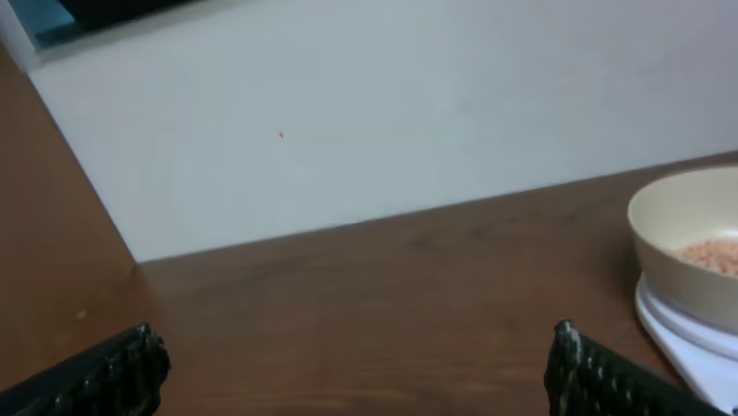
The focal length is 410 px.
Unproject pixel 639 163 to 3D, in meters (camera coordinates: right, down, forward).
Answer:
(0.398, -0.066, 0.608)

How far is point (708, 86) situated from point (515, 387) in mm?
511

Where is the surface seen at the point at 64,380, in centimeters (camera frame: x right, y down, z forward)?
(-5.1, 2.9, 6.6)

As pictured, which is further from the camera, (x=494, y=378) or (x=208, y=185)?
(x=208, y=185)

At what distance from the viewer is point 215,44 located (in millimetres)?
574

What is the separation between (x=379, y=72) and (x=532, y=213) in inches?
11.41

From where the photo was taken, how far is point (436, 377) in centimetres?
36.3

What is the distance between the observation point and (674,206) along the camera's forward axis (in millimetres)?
374

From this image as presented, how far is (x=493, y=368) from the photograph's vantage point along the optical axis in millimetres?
358

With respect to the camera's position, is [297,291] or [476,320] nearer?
[476,320]

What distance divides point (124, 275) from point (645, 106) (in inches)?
34.10

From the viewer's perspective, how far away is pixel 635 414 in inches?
2.78

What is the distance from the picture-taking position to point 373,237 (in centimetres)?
61.9

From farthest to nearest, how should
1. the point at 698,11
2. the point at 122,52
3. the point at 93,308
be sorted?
the point at 93,308
the point at 122,52
the point at 698,11

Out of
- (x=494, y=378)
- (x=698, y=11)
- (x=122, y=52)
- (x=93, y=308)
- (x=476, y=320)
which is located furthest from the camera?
(x=93, y=308)

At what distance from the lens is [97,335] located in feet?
1.808

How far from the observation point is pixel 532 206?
58.9 centimetres

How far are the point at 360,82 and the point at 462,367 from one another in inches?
15.69

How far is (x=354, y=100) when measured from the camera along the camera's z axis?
0.594 m

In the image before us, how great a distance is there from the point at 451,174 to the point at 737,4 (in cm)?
40.6

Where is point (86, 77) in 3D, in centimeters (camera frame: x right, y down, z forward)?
(-42.8, -19.7, 60.4)

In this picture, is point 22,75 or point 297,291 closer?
point 297,291

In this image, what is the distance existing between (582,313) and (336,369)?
9.50 inches
